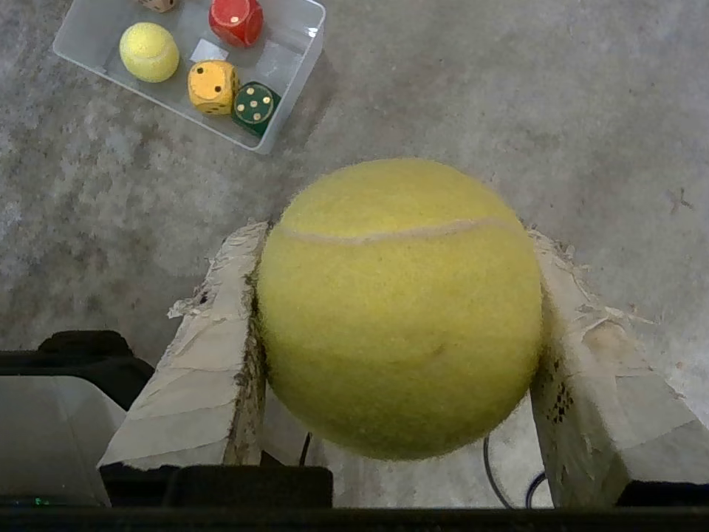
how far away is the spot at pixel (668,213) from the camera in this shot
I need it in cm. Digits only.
58.2
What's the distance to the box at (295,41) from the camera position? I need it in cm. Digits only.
58.1
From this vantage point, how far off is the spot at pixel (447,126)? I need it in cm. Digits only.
59.0
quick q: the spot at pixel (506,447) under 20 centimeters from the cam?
no
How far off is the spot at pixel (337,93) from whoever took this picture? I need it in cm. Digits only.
59.4
